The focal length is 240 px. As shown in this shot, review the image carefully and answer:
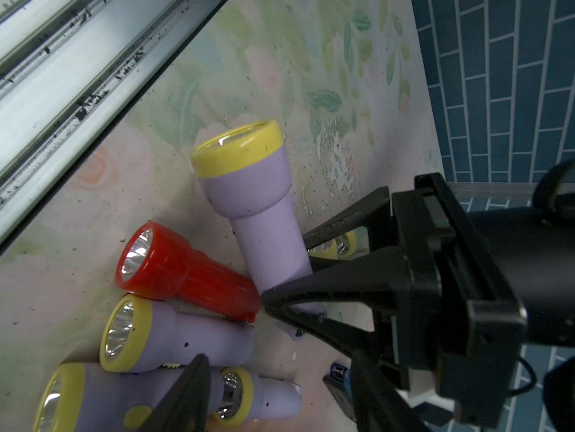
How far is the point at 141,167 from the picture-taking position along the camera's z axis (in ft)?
0.58

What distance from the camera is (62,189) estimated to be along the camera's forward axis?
146mm

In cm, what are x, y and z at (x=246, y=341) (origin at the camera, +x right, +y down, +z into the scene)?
(-4.0, 11.5, 23.2)

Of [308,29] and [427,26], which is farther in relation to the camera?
[427,26]

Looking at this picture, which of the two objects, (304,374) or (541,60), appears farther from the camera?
(541,60)

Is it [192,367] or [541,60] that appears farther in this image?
[541,60]

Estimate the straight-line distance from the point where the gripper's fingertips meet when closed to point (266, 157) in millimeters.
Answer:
79

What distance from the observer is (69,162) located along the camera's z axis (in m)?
0.15

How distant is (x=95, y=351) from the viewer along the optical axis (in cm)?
16.6

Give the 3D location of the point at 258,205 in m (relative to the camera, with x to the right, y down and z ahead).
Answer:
(-0.014, -0.004, 0.116)

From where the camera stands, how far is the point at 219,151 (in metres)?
0.10

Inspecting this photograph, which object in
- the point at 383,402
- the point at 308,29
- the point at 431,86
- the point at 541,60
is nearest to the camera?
the point at 383,402

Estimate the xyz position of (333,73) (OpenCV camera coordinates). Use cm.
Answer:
(5.9, -17.3, 32.9)

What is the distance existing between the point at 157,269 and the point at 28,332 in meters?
0.09

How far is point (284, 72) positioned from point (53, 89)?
0.20 m

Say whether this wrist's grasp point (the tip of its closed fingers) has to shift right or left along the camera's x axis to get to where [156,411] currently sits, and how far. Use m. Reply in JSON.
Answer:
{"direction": "left", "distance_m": 0.031}

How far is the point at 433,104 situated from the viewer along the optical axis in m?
0.65

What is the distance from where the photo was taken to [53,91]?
5.51 inches

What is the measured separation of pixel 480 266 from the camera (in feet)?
0.31

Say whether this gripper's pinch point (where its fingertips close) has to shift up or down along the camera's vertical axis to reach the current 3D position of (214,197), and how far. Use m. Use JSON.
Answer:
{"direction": "up", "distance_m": 0.061}

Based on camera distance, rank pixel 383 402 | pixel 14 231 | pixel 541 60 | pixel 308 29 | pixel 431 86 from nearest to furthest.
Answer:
1. pixel 383 402
2. pixel 14 231
3. pixel 308 29
4. pixel 541 60
5. pixel 431 86

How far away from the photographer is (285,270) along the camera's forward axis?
0.13m

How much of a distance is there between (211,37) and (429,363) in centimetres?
25.7

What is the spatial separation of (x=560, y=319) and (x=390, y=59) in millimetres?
445

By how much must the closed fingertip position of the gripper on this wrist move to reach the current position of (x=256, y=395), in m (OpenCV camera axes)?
(-0.027, 0.114, 0.144)

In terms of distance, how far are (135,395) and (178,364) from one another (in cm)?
3.3

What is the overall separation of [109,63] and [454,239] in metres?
0.22
